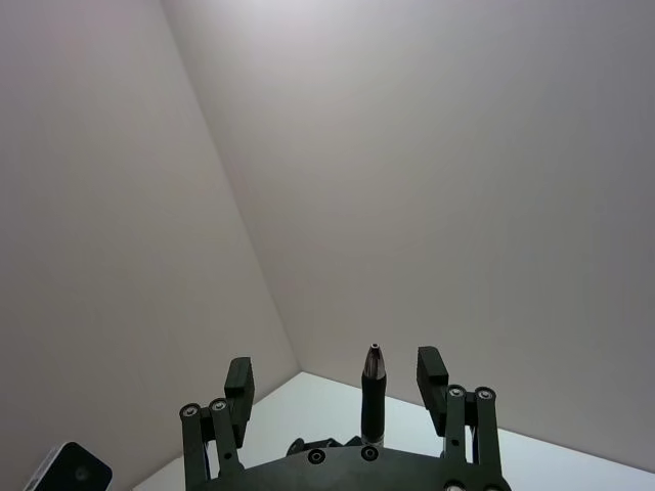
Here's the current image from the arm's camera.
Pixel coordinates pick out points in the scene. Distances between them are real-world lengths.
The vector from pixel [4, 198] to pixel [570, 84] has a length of 75.4 cm.
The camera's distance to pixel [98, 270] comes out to 68.1 cm.
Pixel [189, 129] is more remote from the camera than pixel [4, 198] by 19.4 cm.
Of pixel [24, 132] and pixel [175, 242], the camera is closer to pixel [24, 132].
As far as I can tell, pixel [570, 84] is 37.2 cm from the camera.
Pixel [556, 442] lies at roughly 53.4 cm from the camera.
